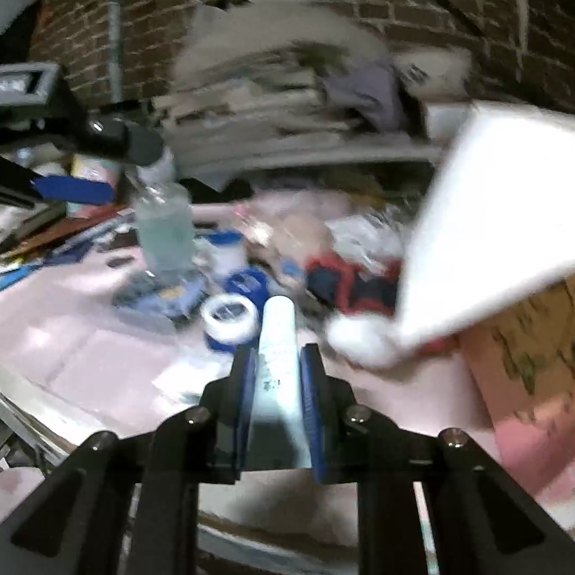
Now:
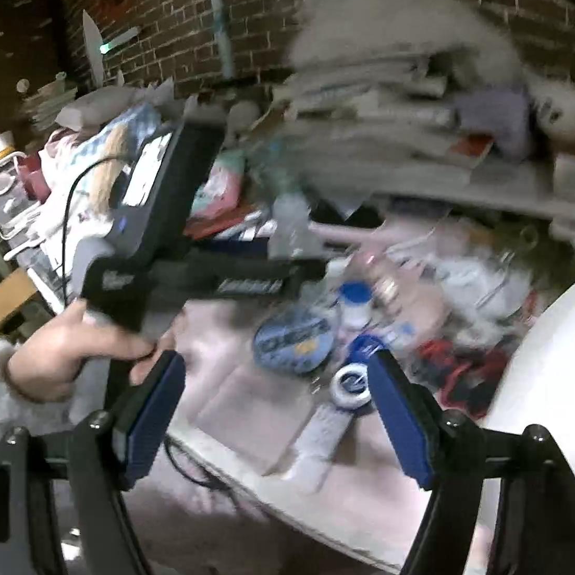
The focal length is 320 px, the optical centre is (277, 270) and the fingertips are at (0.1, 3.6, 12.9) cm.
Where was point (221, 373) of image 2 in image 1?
[79, 338]
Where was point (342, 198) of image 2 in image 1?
[217, 178]
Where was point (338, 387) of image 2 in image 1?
[210, 317]
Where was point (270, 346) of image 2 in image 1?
[132, 297]
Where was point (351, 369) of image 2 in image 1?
[225, 300]
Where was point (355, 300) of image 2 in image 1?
[225, 244]
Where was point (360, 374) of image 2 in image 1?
[239, 304]
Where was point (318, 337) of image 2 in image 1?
[185, 284]
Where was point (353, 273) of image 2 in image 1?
[224, 228]
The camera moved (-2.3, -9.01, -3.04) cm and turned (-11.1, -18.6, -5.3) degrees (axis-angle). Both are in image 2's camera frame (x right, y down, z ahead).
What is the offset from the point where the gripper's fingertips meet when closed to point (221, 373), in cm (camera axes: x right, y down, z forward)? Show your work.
In image 1: (79, 338)
Lens distortion: noticeable, but triangulation still works here
Corrected for the turn = (79, 338) rotated by (11.1, 18.6, 5.3) degrees = (202, 259)
Shift in y = 259 - 373 = -114 px
Pixels from centre = 259 - 270 = -11 px
Depth = (focal length * move down - pixels from centre * move ahead) / shift = (320 * (-9.01) - (-11) * (-3.04)) / (-114) = (-2883.2 - 33.44) / (-114) = -2916.64 / (-114) = 25.6 cm
Right of the camera ~ -4.7 cm
Down from the camera ~ 8.6 cm
Offset = (right, down, depth) - fingertips = (-4.7, 8.6, 25.6) - (0.1, 3.6, 12.9) = (-4.8, 5.0, 12.7) cm
Is that point where the fingertips would close? no
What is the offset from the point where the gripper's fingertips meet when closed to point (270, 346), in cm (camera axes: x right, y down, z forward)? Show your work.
In image 1: (132, 297)
Lens distortion: small
Corrected for the turn = (132, 297) rotated by (11.1, 18.6, 5.3) degrees = (245, 227)
Shift in y = 227 - 346 = -119 px
Pixels from centre = 227 - 270 = -43 px
Depth = (focal length * move down - pixels from centre * move ahead) / shift = (320 * (-9.01) - (-43) * (-3.04)) / (-119) = (-2883.2 - 130.72) / (-119) = -3013.92 / (-119) = 25.3 cm
Right of the camera = (x - centre x) * depth / focal length = (270 - 277) * 25.3 / 320 = -0.6 cm
Down from the camera = (y - centre y) * depth / focal length = (346 - 270) * 25.3 / 320 = 6.0 cm
Offset = (right, down, depth) - fingertips = (-0.6, 6.0, 25.3) - (0.1, 3.6, 12.9) = (-0.7, 2.4, 12.4) cm
Is that point where the fingertips would close? no
